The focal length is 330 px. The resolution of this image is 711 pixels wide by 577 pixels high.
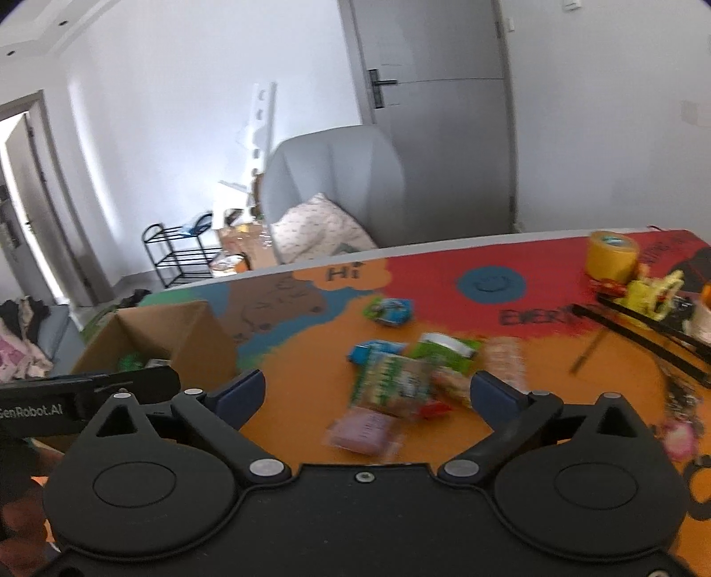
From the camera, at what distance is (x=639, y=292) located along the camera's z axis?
30.1cm

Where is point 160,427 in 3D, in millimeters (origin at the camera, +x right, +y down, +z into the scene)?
(-56, 37, 74)

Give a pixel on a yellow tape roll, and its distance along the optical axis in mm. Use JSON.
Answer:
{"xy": [610, 255], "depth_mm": 356}

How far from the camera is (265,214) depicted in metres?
1.023

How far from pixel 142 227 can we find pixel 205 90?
1220 mm

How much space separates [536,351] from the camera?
1.035 feet

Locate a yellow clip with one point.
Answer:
[653, 291]

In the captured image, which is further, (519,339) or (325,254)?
(325,254)

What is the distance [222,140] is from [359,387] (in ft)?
6.628

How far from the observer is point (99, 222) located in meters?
2.150

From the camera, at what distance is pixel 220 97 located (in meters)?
1.638

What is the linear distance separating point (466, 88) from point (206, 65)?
5.134ft

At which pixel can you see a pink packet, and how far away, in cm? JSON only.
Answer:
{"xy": [361, 430], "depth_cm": 25.3}

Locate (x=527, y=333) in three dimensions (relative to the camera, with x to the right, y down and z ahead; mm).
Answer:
(182, 45, 339)

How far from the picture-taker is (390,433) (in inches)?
9.91

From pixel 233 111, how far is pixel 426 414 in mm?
2048

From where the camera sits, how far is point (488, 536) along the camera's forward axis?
38 mm

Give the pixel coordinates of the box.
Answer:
[177,333]

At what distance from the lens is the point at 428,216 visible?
6.640 ft

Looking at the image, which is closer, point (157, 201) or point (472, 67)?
point (472, 67)
